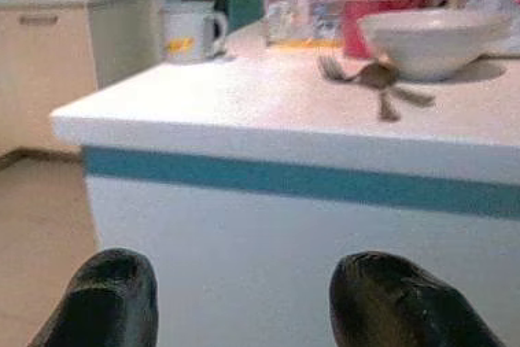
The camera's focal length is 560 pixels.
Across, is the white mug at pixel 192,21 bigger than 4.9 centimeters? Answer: yes
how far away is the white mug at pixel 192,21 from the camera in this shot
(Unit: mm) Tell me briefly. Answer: In camera coordinates, the white mug at pixel 192,21 has a depth of 767 millimeters.
